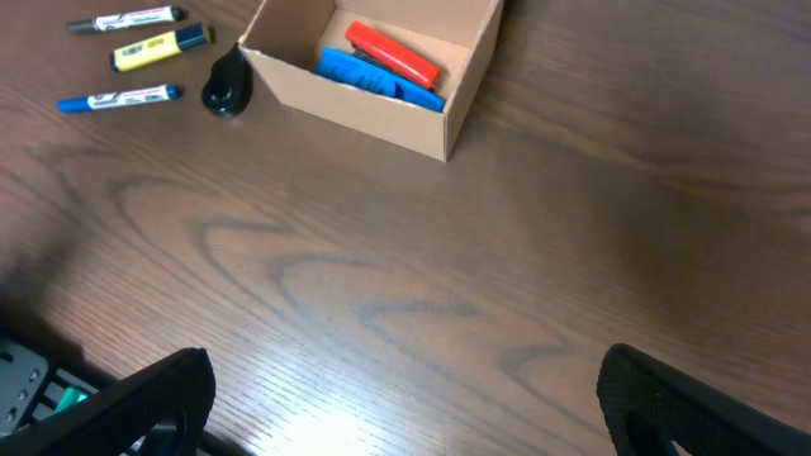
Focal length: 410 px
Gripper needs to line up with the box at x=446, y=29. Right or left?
right
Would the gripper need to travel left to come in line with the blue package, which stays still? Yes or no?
yes
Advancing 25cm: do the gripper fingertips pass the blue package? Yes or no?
no
